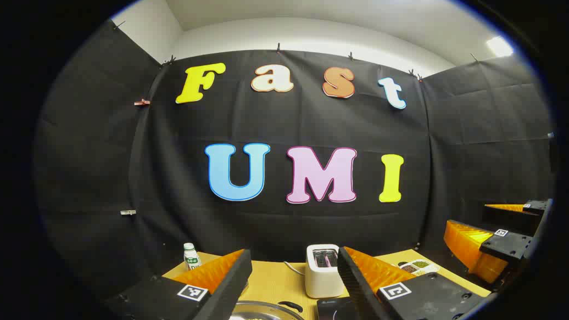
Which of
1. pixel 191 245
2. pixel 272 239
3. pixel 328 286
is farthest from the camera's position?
pixel 272 239

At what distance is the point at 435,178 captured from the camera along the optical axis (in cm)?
76.6

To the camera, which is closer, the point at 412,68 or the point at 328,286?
the point at 328,286

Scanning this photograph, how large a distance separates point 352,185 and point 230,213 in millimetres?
616

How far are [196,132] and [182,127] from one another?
0.388ft

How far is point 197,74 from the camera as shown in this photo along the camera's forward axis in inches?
35.70

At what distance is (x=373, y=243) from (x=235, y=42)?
1708mm

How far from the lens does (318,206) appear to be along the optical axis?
0.798 metres

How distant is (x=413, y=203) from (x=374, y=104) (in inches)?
27.14

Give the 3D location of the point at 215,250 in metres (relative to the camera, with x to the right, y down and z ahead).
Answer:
(-0.374, 0.538, 0.766)

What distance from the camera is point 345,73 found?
0.899 meters

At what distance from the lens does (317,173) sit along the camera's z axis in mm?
819

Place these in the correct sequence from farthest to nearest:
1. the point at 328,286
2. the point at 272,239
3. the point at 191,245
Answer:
the point at 272,239 → the point at 191,245 → the point at 328,286

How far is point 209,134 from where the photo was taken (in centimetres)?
85.0

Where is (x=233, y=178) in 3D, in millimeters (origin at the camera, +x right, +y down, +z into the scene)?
(-250, 98, 822)

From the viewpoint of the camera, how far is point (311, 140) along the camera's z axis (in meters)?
0.845

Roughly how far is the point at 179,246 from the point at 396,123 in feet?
4.857

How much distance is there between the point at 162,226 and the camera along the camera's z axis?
0.757 meters

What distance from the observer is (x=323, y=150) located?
2.745 feet

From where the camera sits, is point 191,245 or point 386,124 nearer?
point 191,245

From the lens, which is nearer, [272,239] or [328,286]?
[328,286]

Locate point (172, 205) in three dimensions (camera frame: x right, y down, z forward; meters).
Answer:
(-0.617, 0.269, 0.794)

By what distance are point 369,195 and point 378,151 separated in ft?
0.876
